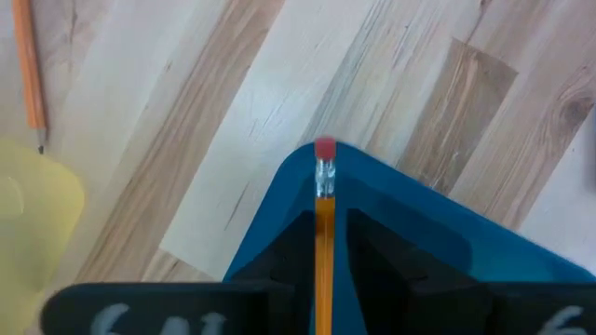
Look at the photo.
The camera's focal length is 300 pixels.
the orange pencil near (28, 52) less than 30 cm from the end effector fingertips
a. No b. Yes

b. Yes

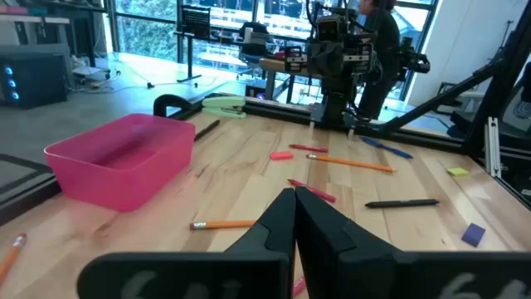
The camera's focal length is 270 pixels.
the long orange wooden pencil near (238, 223) less than 10 cm from the end effector fingertips
a. No b. Yes

a. No

